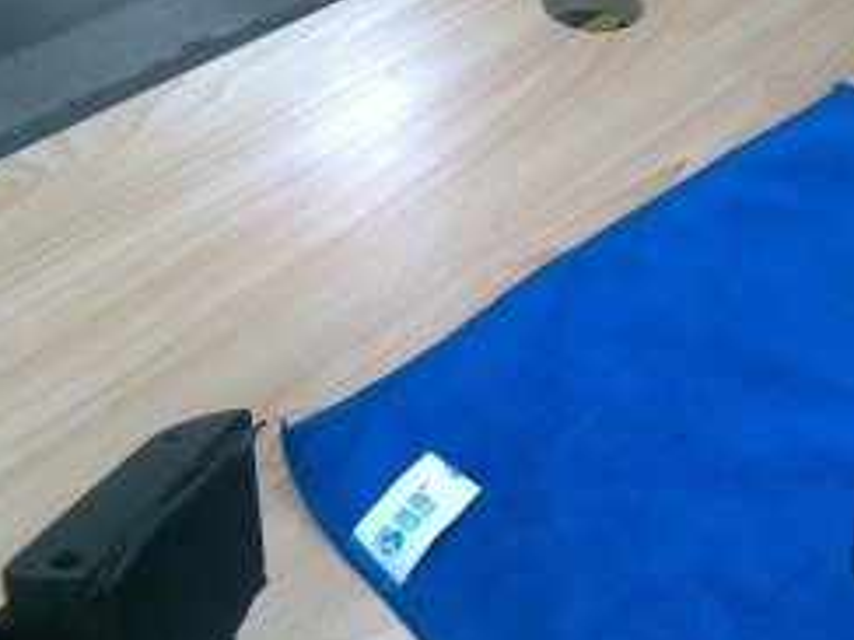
Q: What's the depth of the white tag in this frame? Tell me briefly.
A: Estimated at 0.218 metres.
Q: Looking at the white tag, how wide is it? Answer in a sentence.
A: My estimate is 0.019 metres.
Q: What is the maximum extent of the white tag? Tell me briefly.
A: Somewhere around 0.036 metres.
